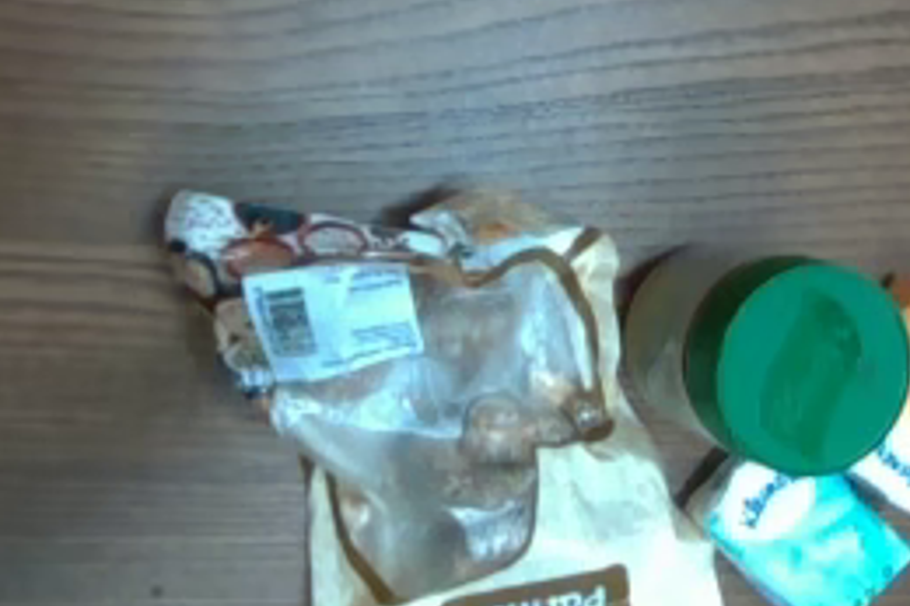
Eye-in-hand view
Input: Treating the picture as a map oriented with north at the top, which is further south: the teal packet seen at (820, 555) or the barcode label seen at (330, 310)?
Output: the teal packet
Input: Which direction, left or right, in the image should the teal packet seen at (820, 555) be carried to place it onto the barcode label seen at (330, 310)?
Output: left
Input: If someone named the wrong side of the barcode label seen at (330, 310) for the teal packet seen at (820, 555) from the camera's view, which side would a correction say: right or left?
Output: right
